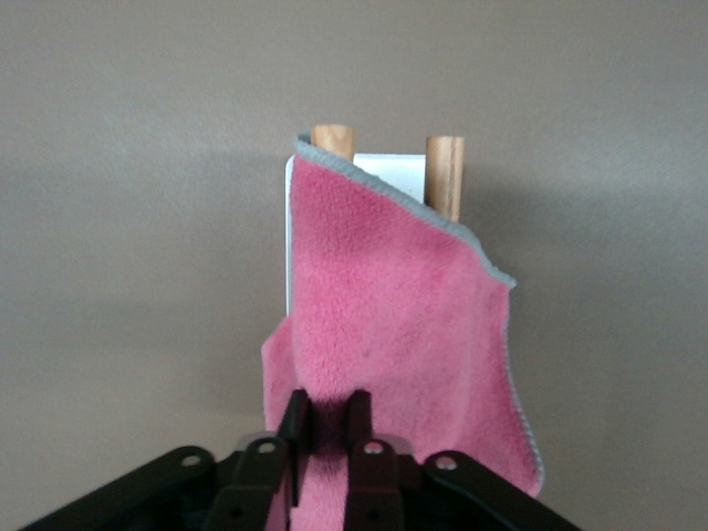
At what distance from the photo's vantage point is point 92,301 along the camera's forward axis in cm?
28.4

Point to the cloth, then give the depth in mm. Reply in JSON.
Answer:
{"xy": [399, 322], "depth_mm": 154}

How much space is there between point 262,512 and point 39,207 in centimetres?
27.7

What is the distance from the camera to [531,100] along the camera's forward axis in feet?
0.85

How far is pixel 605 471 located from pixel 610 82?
0.26 m

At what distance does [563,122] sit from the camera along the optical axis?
262 millimetres

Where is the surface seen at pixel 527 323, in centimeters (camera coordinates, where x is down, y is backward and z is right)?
(3.6, -28.5, 11.3)

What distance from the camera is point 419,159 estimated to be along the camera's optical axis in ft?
0.85

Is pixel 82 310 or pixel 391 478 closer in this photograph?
pixel 391 478

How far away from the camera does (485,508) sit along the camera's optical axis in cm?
9.3

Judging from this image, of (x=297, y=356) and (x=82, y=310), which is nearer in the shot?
(x=297, y=356)

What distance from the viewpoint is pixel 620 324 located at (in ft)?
0.93

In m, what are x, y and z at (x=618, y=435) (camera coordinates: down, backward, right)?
(0.116, -0.299, 0.184)

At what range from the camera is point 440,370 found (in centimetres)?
16.9

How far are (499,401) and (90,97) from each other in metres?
0.29

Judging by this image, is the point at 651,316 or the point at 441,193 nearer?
the point at 441,193

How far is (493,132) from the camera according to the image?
0.26m

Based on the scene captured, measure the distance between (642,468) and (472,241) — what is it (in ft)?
0.86
